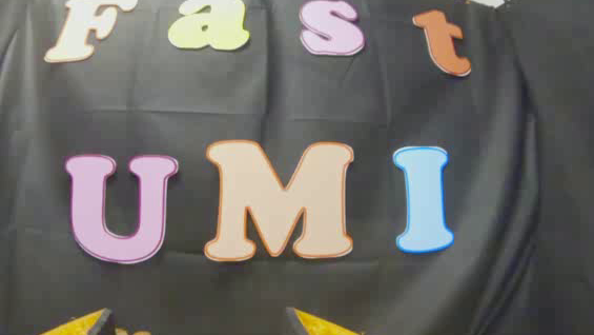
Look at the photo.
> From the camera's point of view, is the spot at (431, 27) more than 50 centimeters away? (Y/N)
Y.
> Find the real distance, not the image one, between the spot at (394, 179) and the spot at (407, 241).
About 17.4 centimeters.
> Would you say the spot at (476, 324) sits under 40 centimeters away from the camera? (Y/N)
N.
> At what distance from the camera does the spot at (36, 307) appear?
About 60.0 centimeters.
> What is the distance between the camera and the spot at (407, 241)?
About 79.2 centimeters.
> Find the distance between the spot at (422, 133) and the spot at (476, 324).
About 62.1 centimeters.
